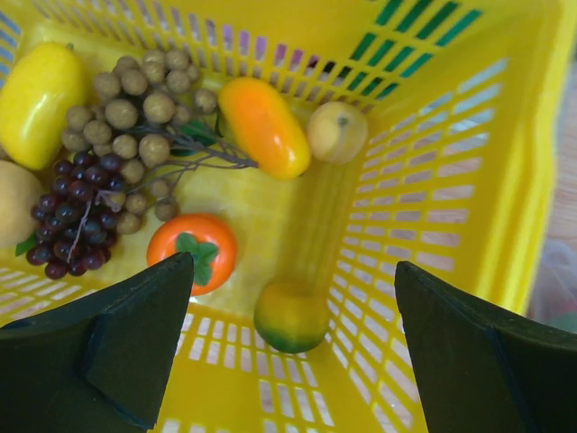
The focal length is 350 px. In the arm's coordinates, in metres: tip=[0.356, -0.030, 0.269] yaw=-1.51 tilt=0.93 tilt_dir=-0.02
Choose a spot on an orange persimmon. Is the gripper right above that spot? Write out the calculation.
Orange persimmon: at (205, 227)
Where the gripper would land: (269, 247)
Offset right in the picture ≈ -0.064 m
Offset up in the picture ≈ 0.018 m
Picture right, in the arm's axes = (cos(yaw), sin(yaw)) = (cos(-1.51), sin(-1.51)) = (0.061, -0.998)
Picture up, in the arm's axes = (-sin(yaw), cos(yaw)) = (0.998, 0.061)
Move = offset right * picture right + offset up * picture up = -0.064 * (0.061, -0.998) + 0.018 * (0.998, 0.061) = (0.014, 0.065) m
Goal = tip + move = (0.356, -0.030) + (0.014, 0.065) = (0.370, 0.035) m
Length of the move = sqrt(0.014^2 + 0.065^2) = 0.066 m
Lined up (within 0.02 m)? 0.066 >= 0.02, so no
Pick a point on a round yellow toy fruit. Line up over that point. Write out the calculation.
Round yellow toy fruit: at (291, 316)
Where the gripper would land: (269, 247)
Offset right in the picture ≈ 0.020 m
Offset up in the picture ≈ -0.062 m
Picture right, in the arm's axes = (cos(yaw), sin(yaw)) = (cos(-1.51), sin(-1.51)) = (0.061, -0.998)
Picture up, in the arm's axes = (-sin(yaw), cos(yaw)) = (0.998, 0.061)
Move = offset right * picture right + offset up * picture up = 0.020 * (0.061, -0.998) + (-0.062) * (0.998, 0.061) = (-0.061, -0.024) m
Goal = tip + move = (0.356, -0.030) + (-0.061, -0.024) = (0.295, -0.054) m
Length of the move = sqrt((-0.061)^2 + (-0.024)^2) = 0.066 m
Lined up before the move (within 0.02 m)? 0.066 >= 0.02, so no
